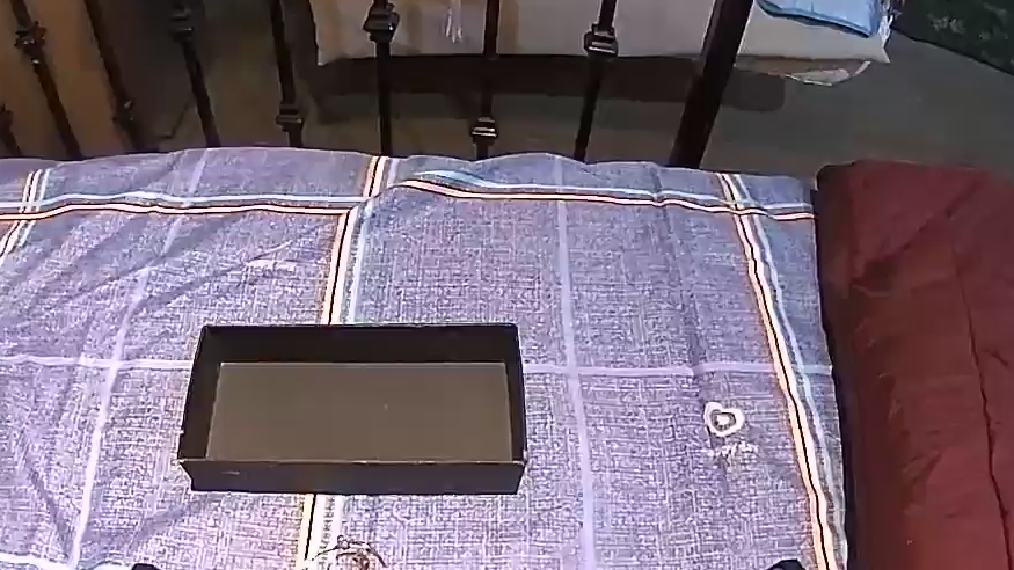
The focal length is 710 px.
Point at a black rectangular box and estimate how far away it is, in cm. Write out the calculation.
Position in the image: (343, 410)
Edges: (352, 326), (352, 494)
Apparent span = 494 - 326 = 168 px
Real span: about 10.5 cm
Distance from the camera = focal length * real span / apparent span = 710 * 10.5 / 168 = 44.4 cm
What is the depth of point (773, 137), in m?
1.386
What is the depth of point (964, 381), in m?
0.366
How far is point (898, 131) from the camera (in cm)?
144.1
